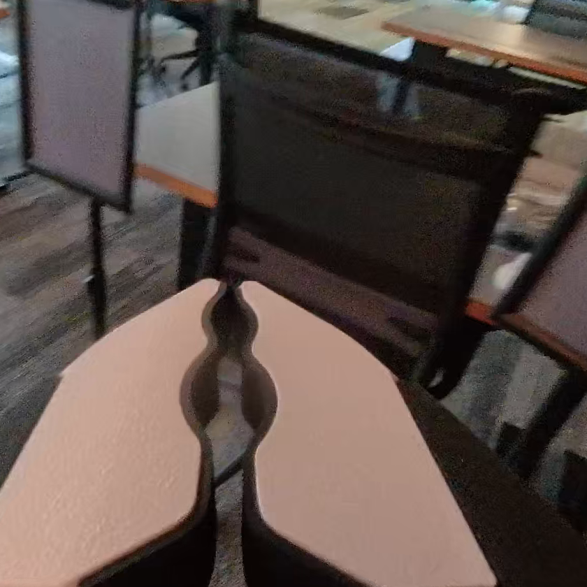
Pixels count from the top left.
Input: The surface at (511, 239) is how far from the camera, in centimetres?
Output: about 106.2 cm
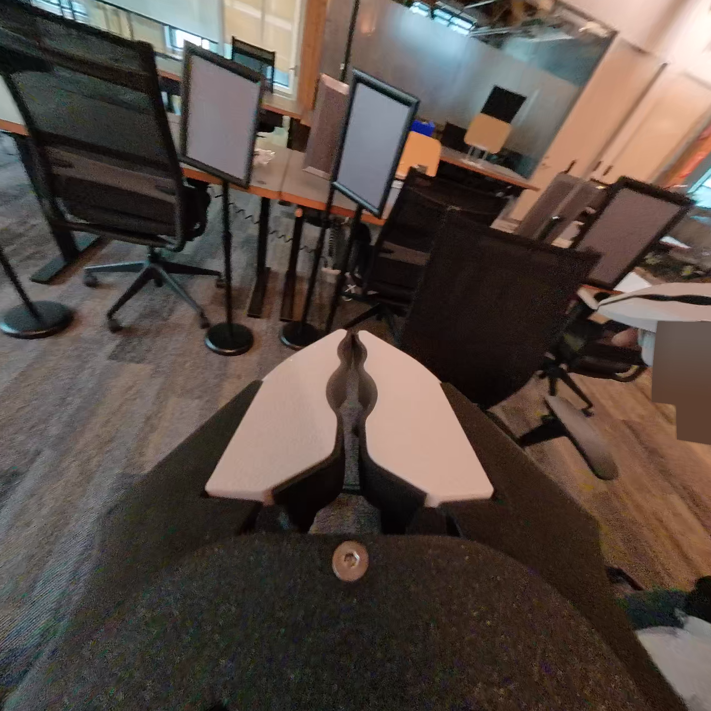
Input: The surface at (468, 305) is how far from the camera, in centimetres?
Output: about 79.4 cm
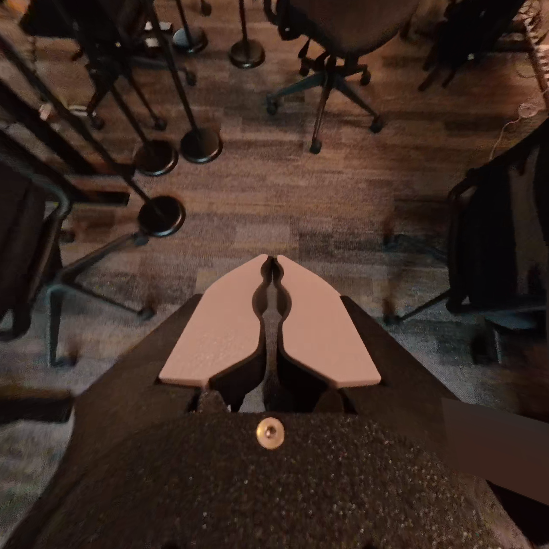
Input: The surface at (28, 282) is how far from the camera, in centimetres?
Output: about 66.0 cm
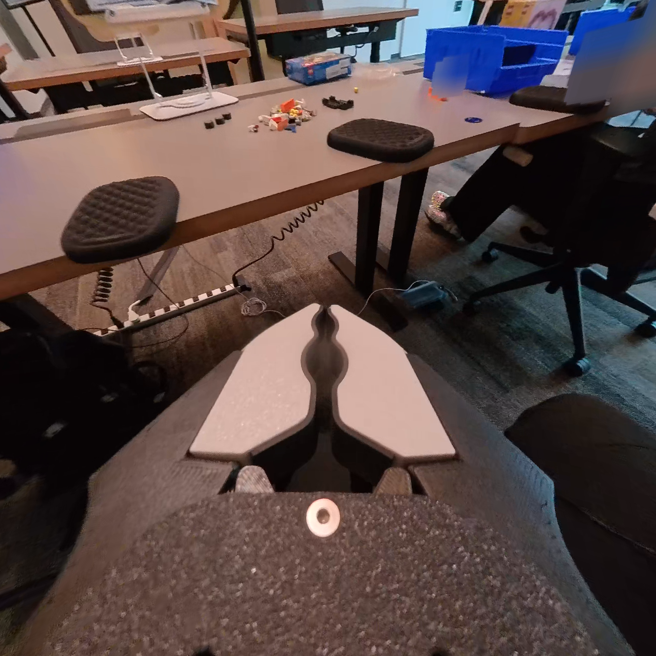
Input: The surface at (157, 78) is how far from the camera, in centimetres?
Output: about 164.0 cm
